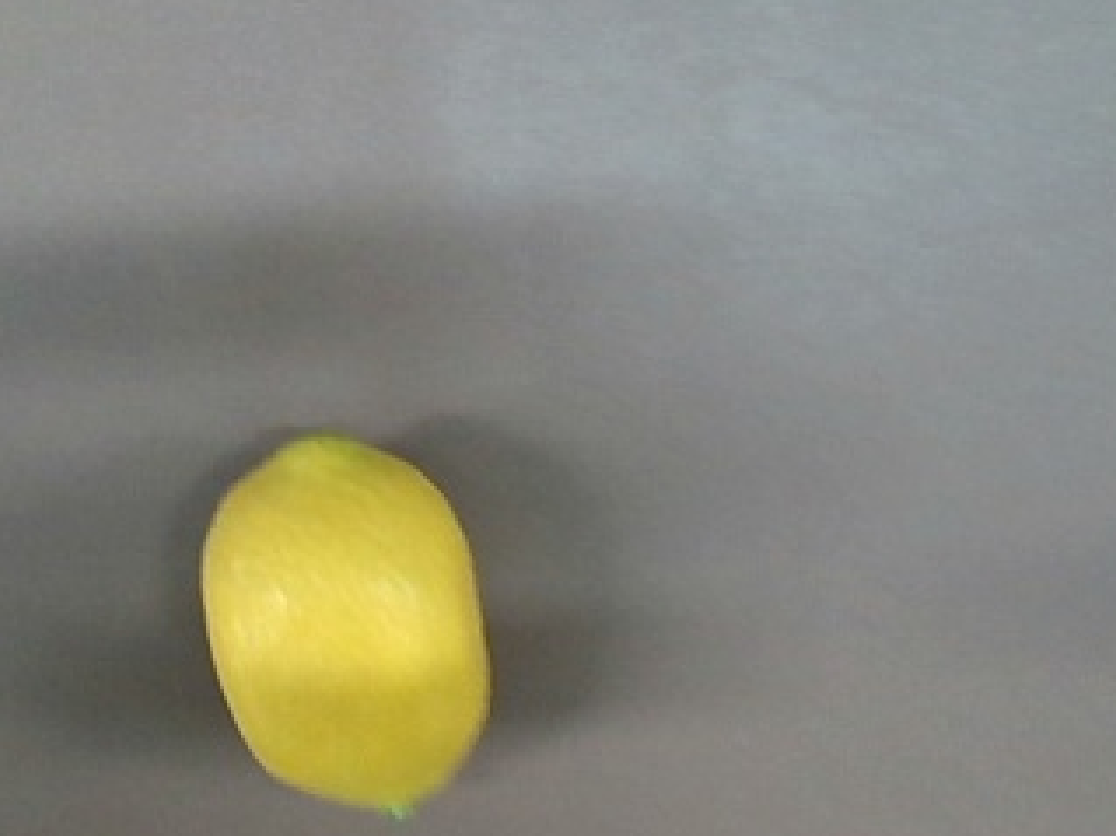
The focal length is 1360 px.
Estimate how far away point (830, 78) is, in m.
0.30
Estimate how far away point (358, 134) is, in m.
0.31
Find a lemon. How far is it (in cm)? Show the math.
Location: (348, 620)
Edges: (313, 434), (376, 810)
Size in the image = √((376 − 313)² + (810 − 434)²) = 381 px
Actual size ≈ 8.4 cm
Depth = focal length × actual size ÷ size in the image = 1360 × 8.4 ÷ 381 = 30.0 cm
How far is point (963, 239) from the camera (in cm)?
31.1
